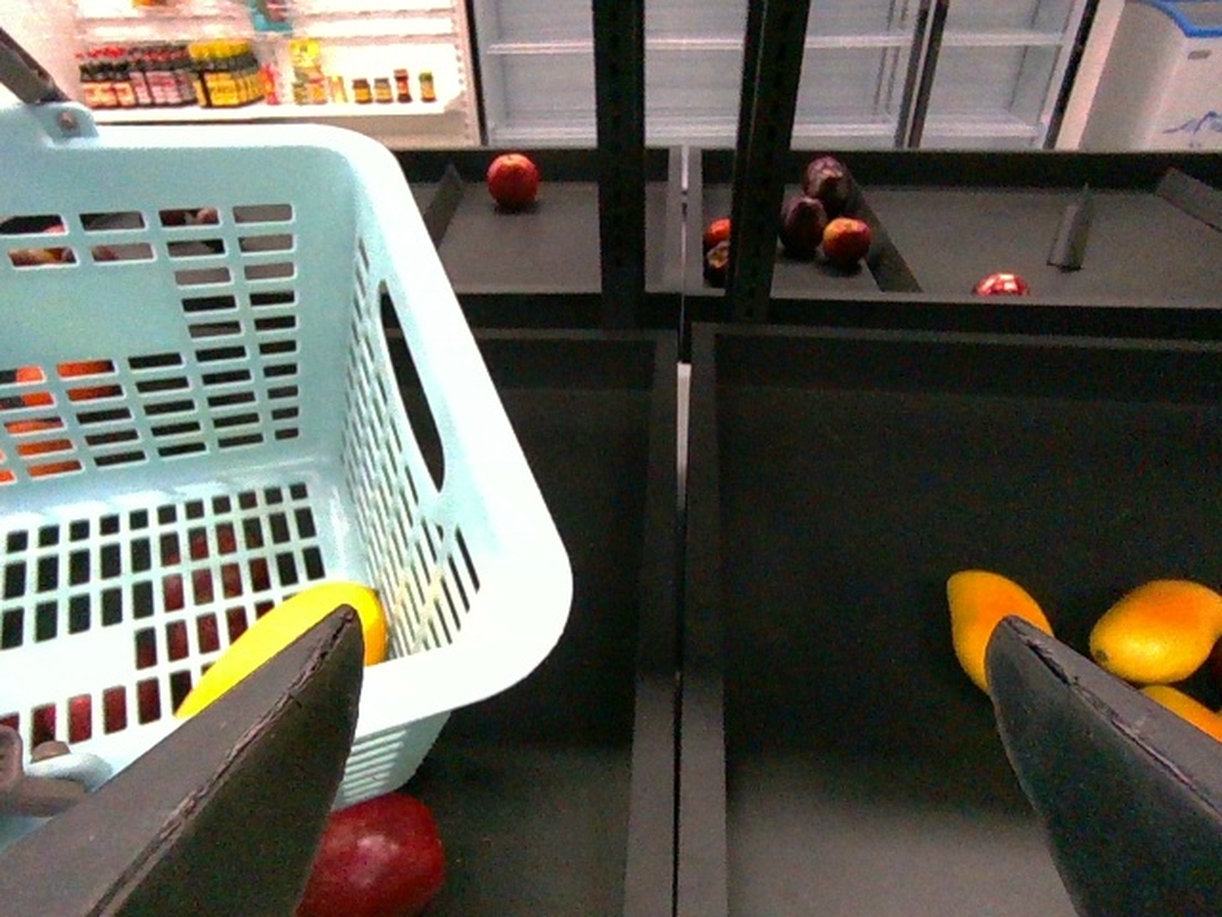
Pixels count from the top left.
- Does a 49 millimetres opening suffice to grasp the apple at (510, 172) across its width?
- No.
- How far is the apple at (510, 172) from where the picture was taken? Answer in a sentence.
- The distance between the lens and the apple at (510, 172) is 1400 millimetres.
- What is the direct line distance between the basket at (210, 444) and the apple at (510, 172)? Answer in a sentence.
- In the real scene, the basket at (210, 444) and the apple at (510, 172) are separated by 1113 millimetres, point to point.
